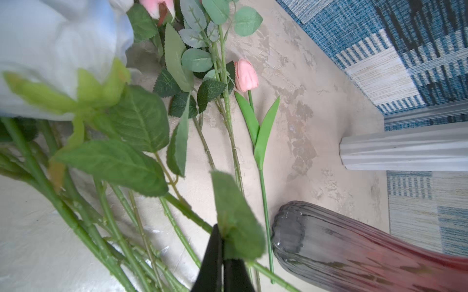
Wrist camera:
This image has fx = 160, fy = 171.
Suppose someone rolled the red vase near (343, 256) directly at the pink bloom near (246, 75). Would it head toward the right or left of the photo?
A) right
B) left
Answer: B) left
If the pink bloom near (246, 75) were spun around to face directly toward the red vase near (343, 256), which side of the picture would it be facing, right or left?
A) left
B) right
Answer: B) right
